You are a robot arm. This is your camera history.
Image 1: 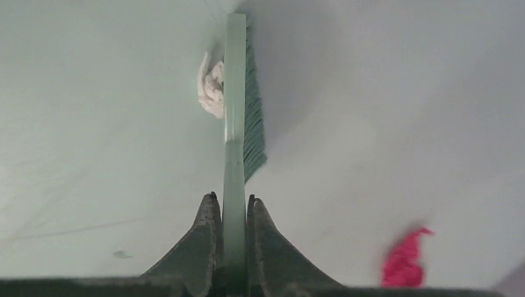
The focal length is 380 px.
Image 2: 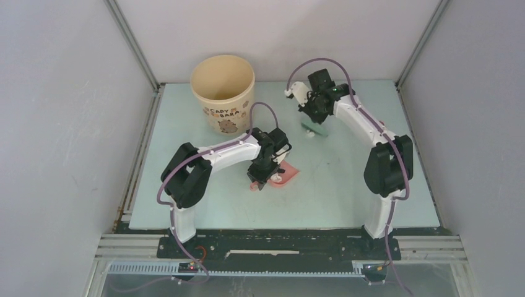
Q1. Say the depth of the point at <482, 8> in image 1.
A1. Looks like 32.0 centimeters.

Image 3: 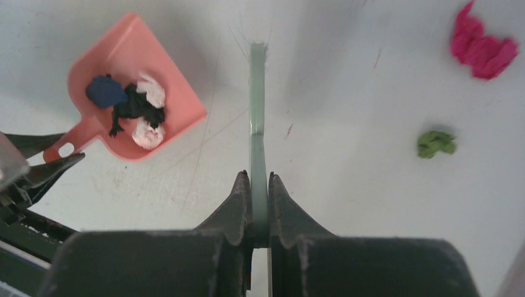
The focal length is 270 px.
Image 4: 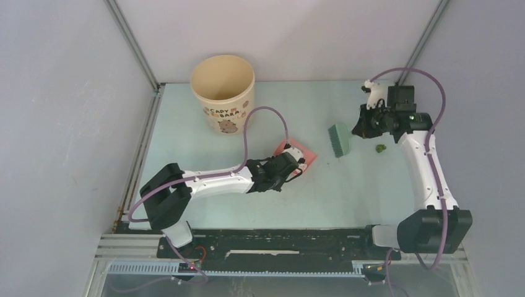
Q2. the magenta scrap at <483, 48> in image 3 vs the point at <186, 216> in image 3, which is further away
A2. The point at <186, 216> in image 3 is deeper.

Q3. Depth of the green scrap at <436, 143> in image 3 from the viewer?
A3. It's about 30.8 centimeters away.

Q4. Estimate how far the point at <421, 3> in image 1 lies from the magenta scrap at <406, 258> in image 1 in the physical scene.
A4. Approximately 24.4 centimeters.

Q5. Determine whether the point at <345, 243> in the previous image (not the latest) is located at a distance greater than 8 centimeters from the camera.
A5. no

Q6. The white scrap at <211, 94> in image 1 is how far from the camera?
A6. About 26.0 centimeters from the camera.

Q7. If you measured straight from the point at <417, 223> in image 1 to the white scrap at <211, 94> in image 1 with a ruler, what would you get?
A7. 25.7 centimeters

